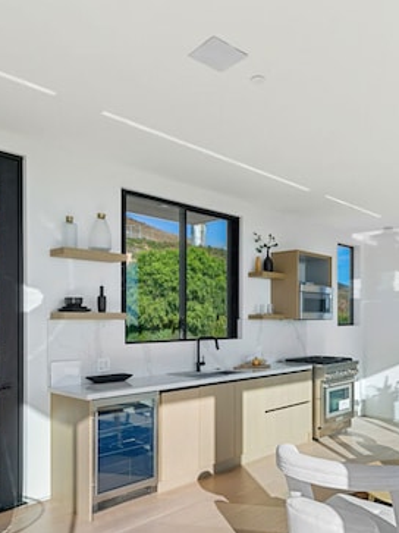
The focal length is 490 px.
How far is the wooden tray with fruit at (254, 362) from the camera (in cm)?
522.7
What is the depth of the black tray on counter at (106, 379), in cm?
389.1
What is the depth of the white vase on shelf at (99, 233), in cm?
390.1
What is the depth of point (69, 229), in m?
3.76
